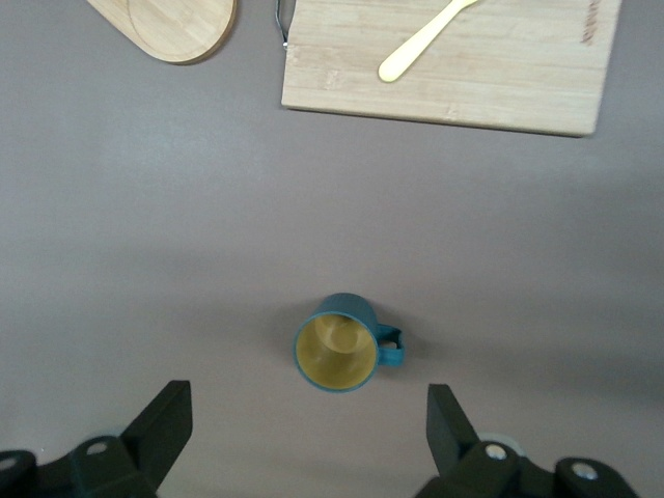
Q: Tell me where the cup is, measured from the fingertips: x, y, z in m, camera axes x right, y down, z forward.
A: [0.019, 0.042, 0.303]
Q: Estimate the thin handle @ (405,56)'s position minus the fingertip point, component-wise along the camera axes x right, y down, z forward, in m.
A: [0.083, -0.267, 0.252]
